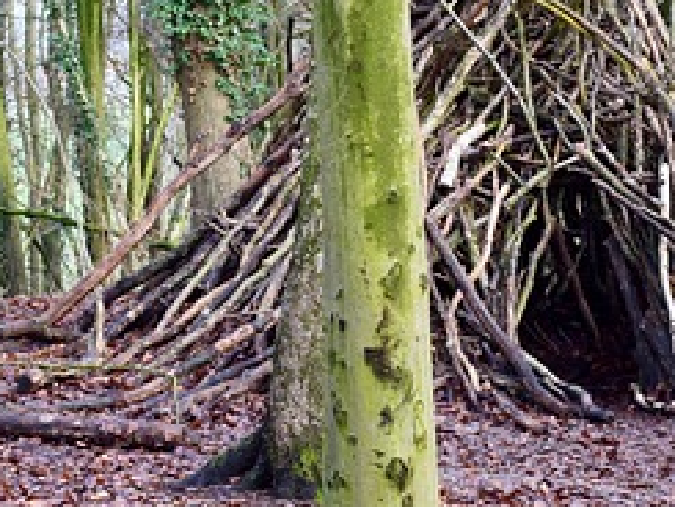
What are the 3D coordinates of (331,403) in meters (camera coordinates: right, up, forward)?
(-0.01, -0.43, 4.57)

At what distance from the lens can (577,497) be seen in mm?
6866

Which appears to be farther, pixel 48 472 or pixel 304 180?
pixel 48 472

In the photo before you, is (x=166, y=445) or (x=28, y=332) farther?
(x=28, y=332)

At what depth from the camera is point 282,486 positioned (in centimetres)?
620

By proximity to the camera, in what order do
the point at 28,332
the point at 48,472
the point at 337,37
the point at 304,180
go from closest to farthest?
the point at 337,37 → the point at 304,180 → the point at 48,472 → the point at 28,332

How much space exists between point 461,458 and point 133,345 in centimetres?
231

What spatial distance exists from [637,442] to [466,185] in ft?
6.83

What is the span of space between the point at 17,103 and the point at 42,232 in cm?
235

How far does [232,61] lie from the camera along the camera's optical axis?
1367 cm

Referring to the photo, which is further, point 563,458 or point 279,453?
point 563,458

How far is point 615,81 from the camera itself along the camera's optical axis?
1006cm

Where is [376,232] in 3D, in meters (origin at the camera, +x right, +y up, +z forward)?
(0.11, 0.06, 4.40)

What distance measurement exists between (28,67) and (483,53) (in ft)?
36.0

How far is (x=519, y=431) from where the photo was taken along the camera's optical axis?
8.35 m

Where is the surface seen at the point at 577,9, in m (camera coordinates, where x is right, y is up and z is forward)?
(1.50, 1.53, 9.63)

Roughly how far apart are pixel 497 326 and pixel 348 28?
4.90m

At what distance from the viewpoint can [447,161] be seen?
9404mm

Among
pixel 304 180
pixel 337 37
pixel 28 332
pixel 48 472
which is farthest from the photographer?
pixel 28 332

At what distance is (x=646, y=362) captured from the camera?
9283mm

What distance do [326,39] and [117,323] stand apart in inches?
217

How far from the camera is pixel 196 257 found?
9822 mm

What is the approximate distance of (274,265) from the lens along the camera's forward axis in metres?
9.40
